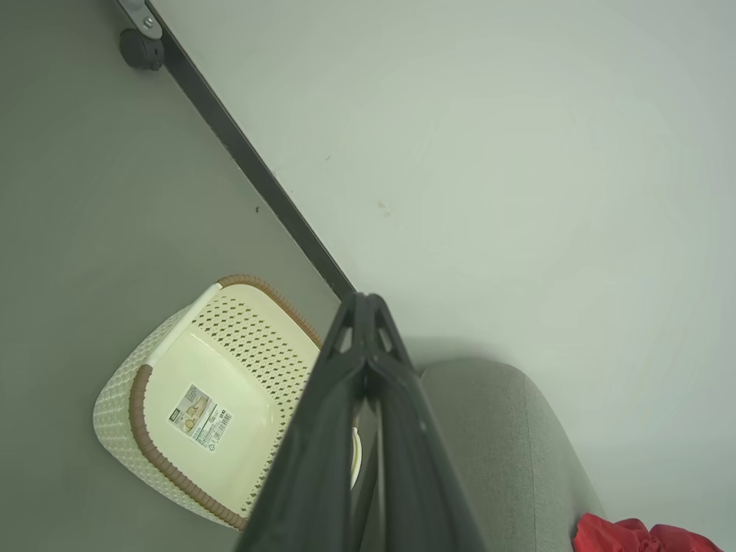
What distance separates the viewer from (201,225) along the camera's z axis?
1.984 feet

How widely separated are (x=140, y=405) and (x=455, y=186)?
549 mm

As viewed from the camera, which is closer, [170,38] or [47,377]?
[47,377]

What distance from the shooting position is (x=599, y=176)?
1.884 ft

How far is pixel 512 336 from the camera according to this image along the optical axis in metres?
0.789

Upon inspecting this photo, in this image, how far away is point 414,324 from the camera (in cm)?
84.4

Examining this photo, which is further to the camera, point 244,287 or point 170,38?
point 170,38

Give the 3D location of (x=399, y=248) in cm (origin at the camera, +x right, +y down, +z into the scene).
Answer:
(6.2, -5.5, 73.8)

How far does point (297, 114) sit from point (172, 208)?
0.258 metres

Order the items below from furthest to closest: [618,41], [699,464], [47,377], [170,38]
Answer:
[699,464] > [170,38] > [618,41] > [47,377]

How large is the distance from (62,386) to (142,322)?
0.118m

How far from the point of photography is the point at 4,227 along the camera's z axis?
38.6cm

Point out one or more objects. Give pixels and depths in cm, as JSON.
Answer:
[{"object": "basket", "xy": [235, 346], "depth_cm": 55.1}, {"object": "clothing", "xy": [625, 534], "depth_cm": 57.9}, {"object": "seat", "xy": [503, 429], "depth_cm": 65.0}]

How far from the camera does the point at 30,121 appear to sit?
1.434 ft

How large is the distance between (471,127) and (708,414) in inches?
31.12

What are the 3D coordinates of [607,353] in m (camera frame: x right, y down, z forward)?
(0.487, 0.158, 0.751)

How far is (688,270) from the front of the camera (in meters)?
0.614

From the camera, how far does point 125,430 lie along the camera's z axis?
320 mm
